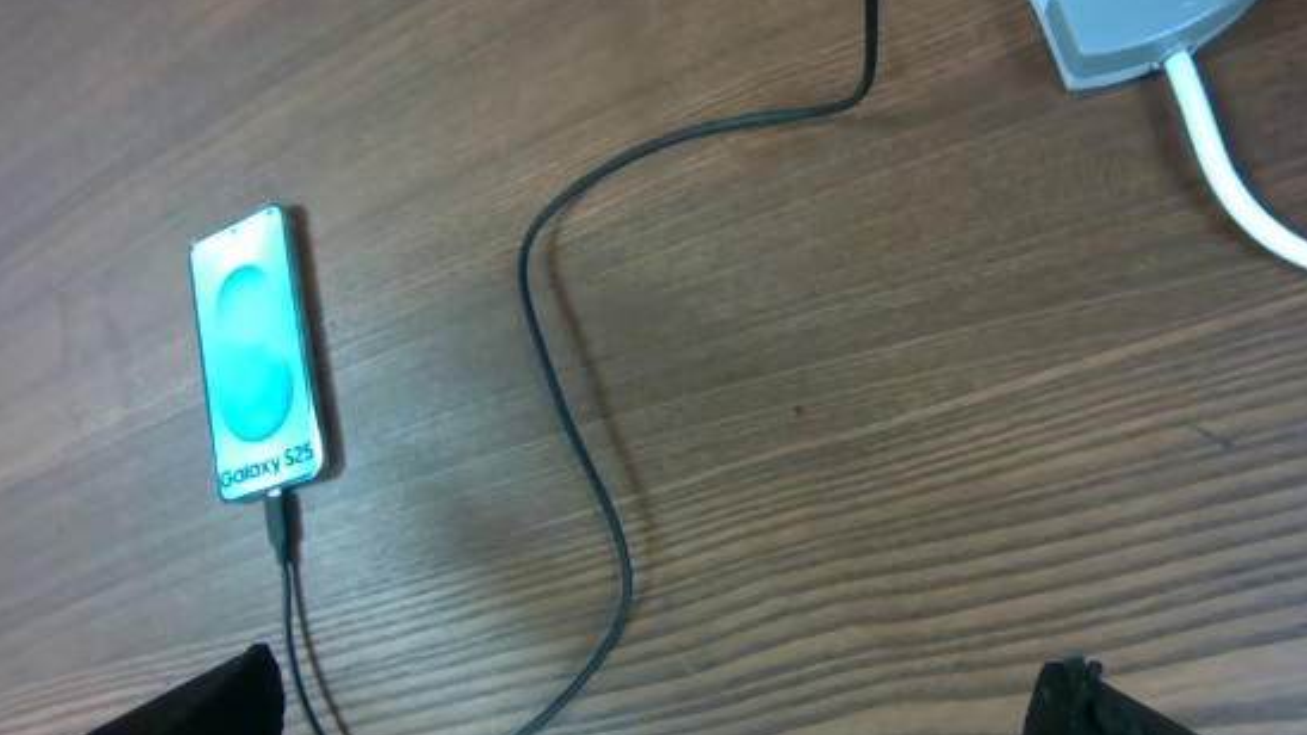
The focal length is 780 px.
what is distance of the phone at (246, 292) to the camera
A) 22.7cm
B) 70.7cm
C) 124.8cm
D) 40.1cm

D) 40.1cm

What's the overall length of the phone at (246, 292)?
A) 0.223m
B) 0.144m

B) 0.144m

